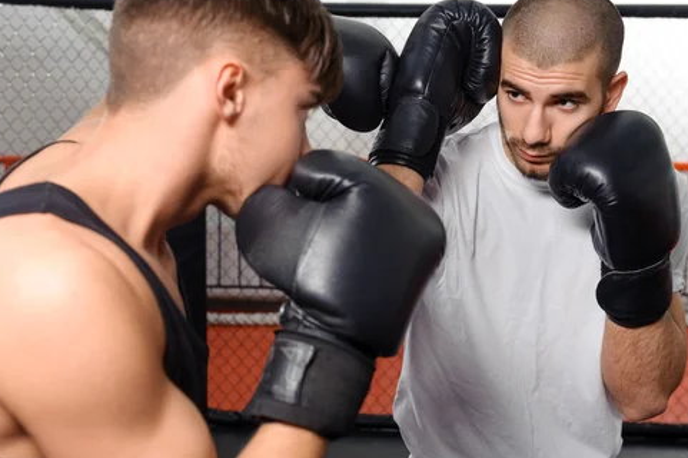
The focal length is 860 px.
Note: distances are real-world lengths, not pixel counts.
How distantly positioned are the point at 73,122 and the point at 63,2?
1.82m

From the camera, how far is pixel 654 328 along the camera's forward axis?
1366mm

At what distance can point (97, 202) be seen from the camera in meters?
0.90

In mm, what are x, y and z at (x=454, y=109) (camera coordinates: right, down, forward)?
(194, -211, 1523)

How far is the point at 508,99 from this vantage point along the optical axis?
1465mm

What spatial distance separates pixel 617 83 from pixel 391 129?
417 millimetres

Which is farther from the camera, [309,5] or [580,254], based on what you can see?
[580,254]

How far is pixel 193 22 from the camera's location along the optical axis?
3.02ft

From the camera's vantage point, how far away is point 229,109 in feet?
3.05

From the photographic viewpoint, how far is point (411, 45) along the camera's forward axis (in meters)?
1.52

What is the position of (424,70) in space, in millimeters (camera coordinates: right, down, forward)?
(138, -272, 1484)

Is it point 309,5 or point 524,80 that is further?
point 524,80

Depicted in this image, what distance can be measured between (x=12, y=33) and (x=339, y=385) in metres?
3.95

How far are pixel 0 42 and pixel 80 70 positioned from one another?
1.44 feet

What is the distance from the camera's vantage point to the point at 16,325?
2.56 feet

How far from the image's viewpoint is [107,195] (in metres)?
0.92

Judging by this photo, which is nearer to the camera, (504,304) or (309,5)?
(309,5)

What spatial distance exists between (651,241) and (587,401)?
0.99 ft

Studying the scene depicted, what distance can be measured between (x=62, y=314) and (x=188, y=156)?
0.24 meters

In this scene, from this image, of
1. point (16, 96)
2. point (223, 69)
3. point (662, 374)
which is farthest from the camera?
point (16, 96)

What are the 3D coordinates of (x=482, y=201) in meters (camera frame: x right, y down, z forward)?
(0.24, -0.05, 1.52)

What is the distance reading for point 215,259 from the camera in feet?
14.2

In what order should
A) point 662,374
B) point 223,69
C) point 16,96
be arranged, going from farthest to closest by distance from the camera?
point 16,96, point 662,374, point 223,69
